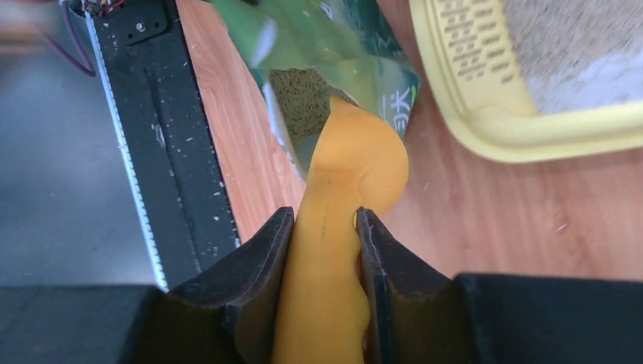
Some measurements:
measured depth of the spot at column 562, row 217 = 40.2 centimetres
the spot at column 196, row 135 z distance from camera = 48.4 centimetres
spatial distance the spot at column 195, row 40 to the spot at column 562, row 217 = 47.4 centimetres
